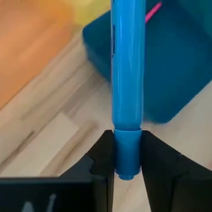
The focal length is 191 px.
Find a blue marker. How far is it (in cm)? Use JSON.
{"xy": [127, 70], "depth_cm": 9.5}
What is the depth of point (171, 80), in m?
0.358
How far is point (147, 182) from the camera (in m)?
0.088
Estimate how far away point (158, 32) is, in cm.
37.4
